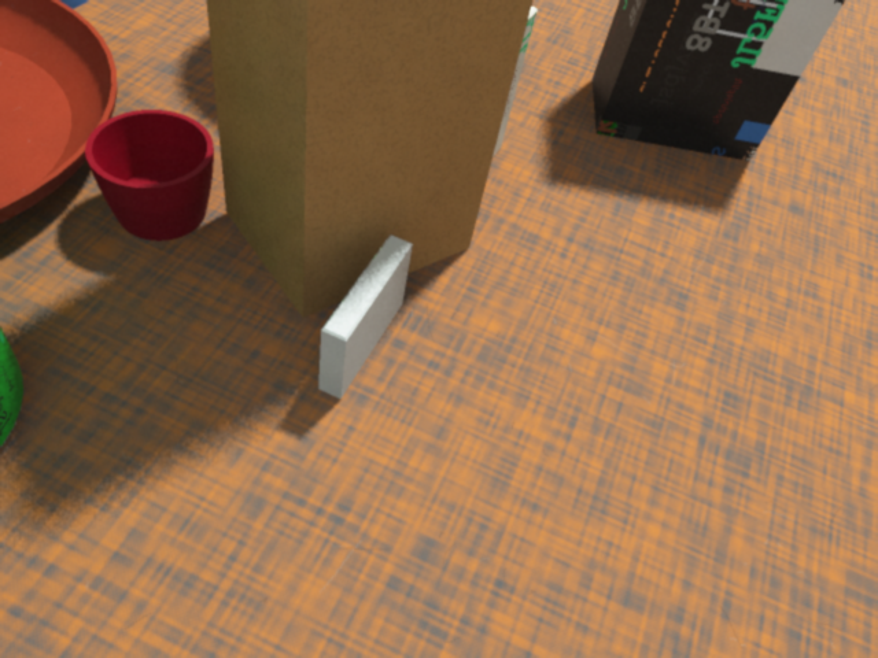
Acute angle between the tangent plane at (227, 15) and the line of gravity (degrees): 0
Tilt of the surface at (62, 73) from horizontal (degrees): 30
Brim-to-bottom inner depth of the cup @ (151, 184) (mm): 26
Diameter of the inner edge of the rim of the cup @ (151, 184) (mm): 41
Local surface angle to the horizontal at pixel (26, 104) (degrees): 0
